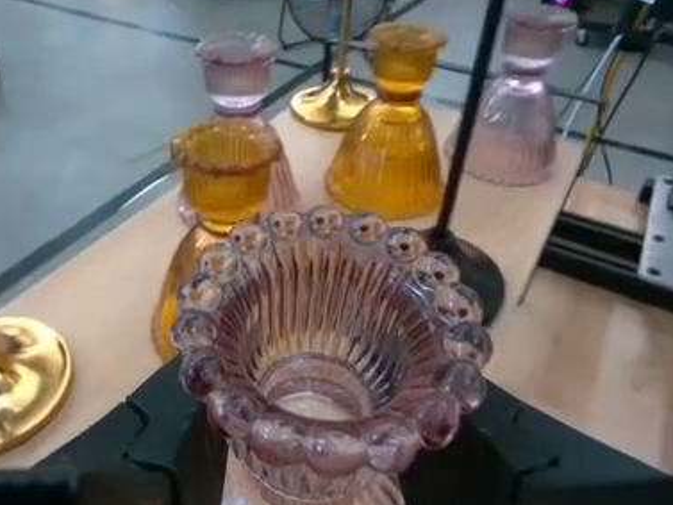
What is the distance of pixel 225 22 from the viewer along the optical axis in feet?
11.275

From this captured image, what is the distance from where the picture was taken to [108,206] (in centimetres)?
197.6

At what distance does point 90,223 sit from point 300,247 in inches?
78.68

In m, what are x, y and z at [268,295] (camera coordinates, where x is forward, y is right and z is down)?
(0.086, -0.010, 0.006)

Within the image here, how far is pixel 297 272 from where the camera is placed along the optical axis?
0.283 feet

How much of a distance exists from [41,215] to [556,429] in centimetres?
212.1

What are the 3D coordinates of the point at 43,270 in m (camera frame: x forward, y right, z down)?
(1.686, -0.910, 0.056)

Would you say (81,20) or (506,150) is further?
(81,20)

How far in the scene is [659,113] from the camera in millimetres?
3004

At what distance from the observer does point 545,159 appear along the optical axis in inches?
14.59

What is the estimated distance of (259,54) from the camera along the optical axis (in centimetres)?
27.1

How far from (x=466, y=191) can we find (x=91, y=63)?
3.039 metres

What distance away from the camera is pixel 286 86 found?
2810mm

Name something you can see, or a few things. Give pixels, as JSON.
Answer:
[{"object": "pink glass holder", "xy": [329, 372]}]

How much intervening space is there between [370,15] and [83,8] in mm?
1851

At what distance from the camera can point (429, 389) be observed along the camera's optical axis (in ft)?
0.271

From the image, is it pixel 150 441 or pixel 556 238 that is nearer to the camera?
pixel 150 441

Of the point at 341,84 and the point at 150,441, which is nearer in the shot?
the point at 150,441
